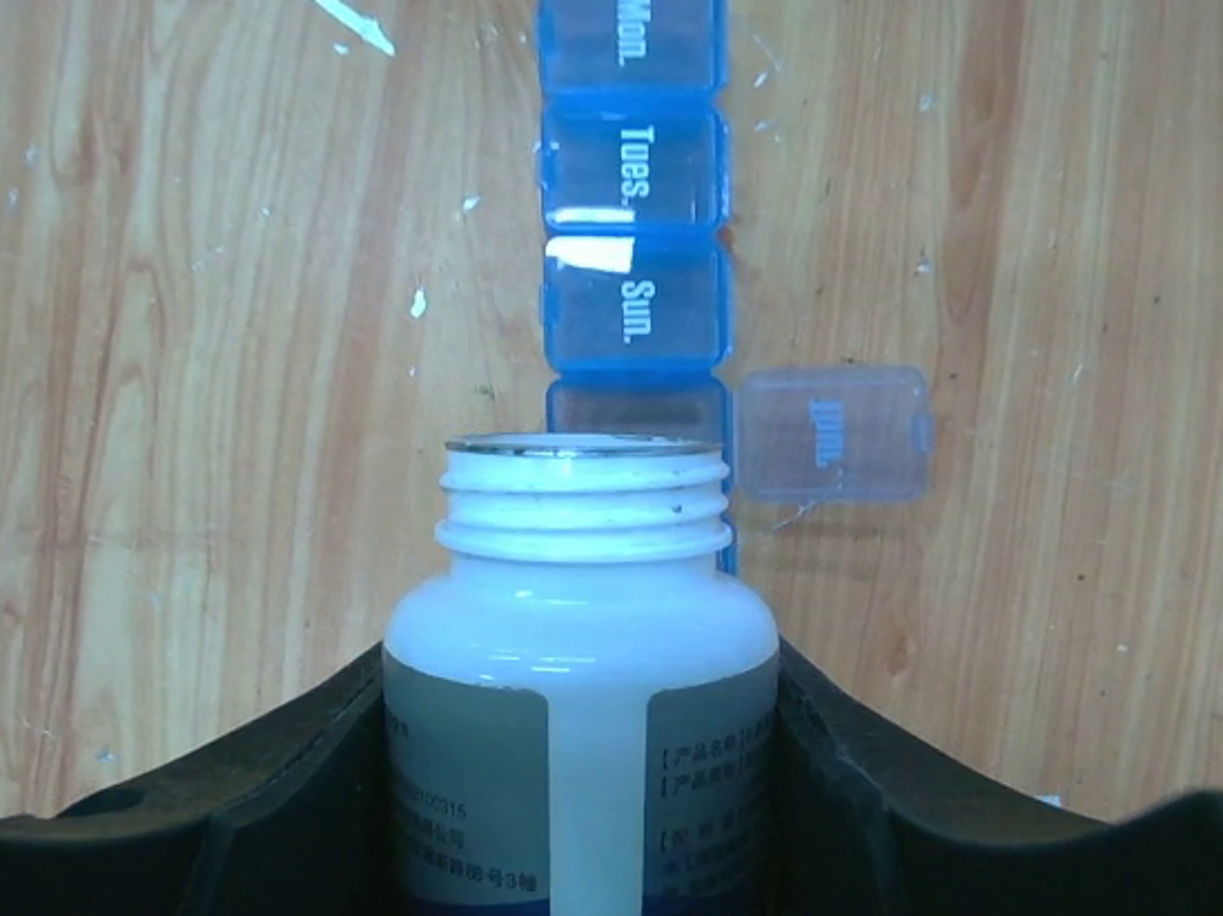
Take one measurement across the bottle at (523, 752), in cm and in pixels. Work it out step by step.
Actual span ~ 4.4 cm
Endpoints: (390, 752), (767, 752)
Span in the image = 767 - 390 = 377 px
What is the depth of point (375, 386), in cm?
20.0
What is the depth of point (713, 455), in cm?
10.0
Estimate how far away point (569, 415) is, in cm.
18.4
